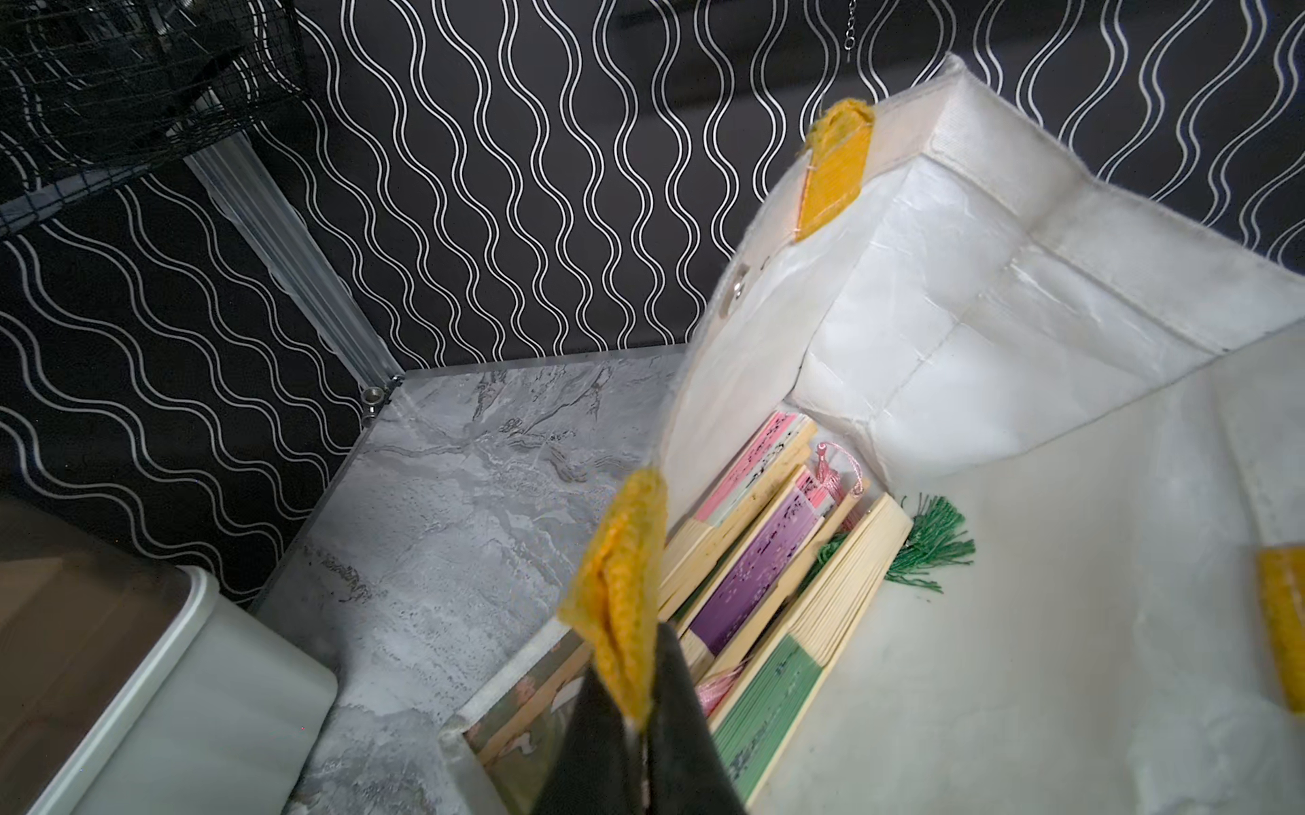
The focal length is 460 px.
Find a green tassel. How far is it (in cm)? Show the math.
Position in the image: (932, 544)
Endpoints: (919, 588), (957, 509)
Size in pixels = sqrt((957 - 919)**2 + (588 - 509)**2) = 88 px
Real size ~ 5.4 cm
Depth = focal length * real size / size in pixels = 460 * 5.4 / 88 = 28.2 cm
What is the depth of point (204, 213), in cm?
40.7
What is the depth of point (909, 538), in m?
0.30
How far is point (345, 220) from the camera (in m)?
0.47
